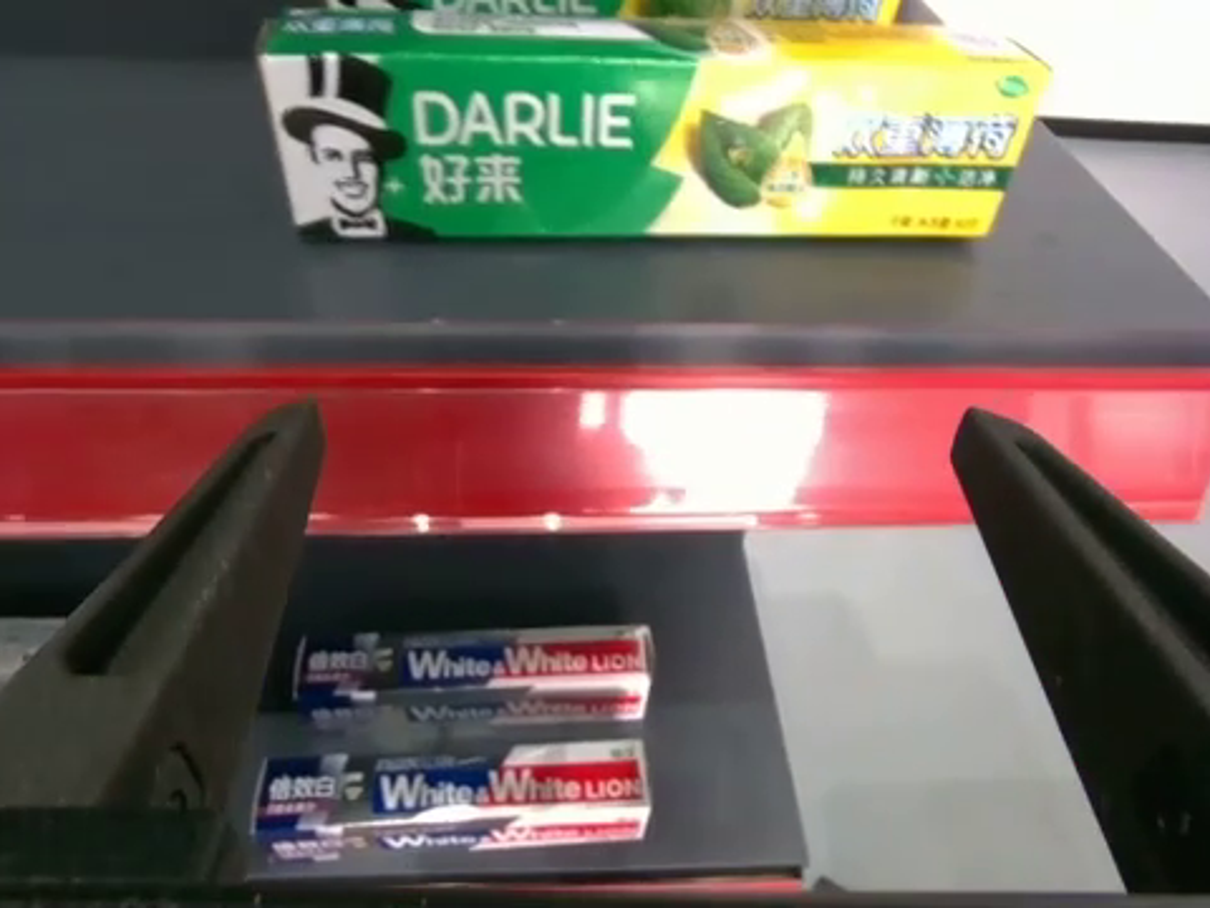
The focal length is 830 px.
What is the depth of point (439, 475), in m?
0.20
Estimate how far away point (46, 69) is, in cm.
28.8
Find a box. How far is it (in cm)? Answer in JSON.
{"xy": [480, 127], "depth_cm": 20.2}
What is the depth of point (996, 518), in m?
0.11
